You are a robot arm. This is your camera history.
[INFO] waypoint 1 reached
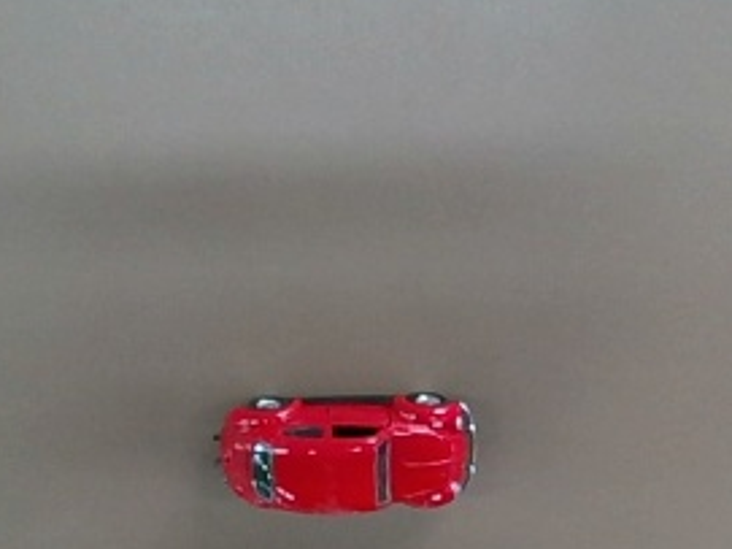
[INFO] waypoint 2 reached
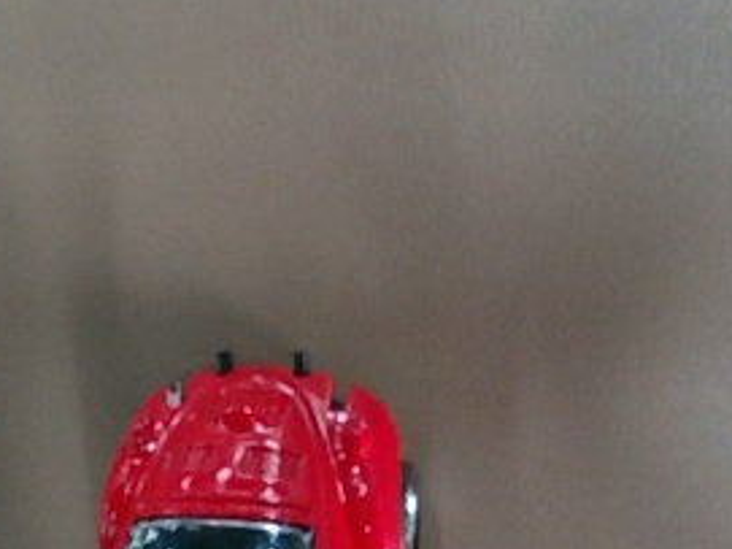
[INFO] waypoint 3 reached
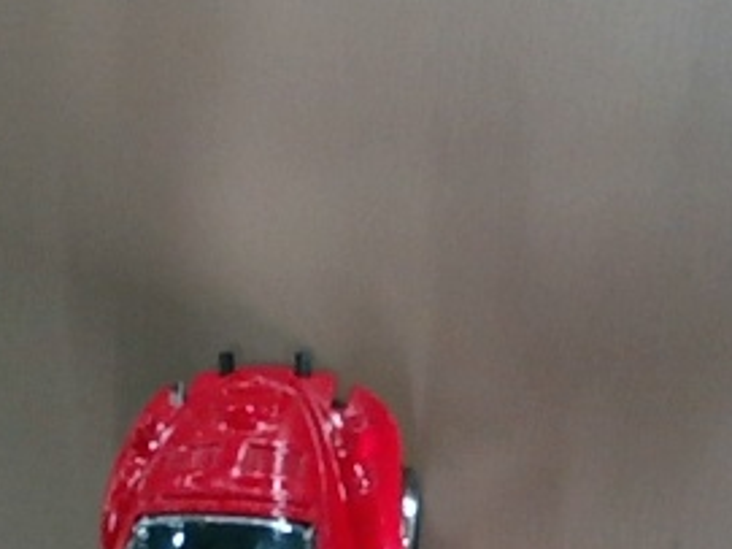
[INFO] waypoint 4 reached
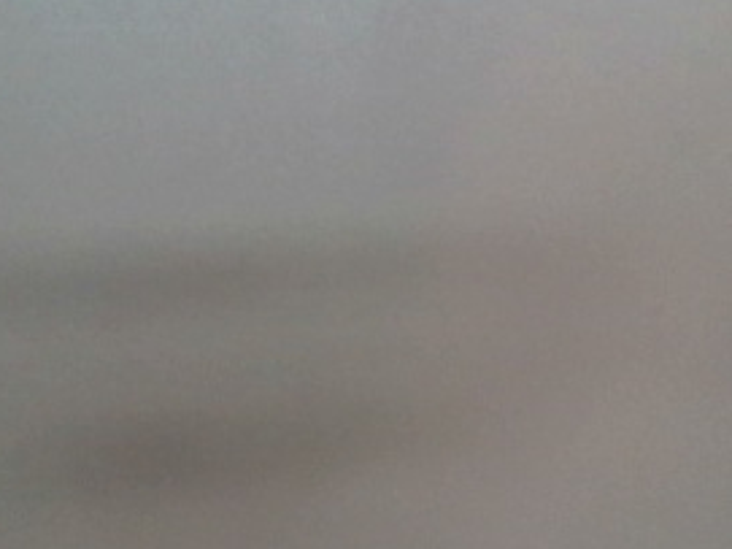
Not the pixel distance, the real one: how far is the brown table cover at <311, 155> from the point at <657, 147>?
19.6 cm
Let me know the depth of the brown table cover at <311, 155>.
57.8 cm
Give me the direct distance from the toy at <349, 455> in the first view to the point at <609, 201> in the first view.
15.0 cm
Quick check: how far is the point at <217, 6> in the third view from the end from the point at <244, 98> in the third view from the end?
1.3 cm
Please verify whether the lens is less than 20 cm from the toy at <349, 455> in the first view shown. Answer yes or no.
no
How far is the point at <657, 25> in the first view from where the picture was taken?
42.2 cm
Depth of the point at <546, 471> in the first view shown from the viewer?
47.0 cm
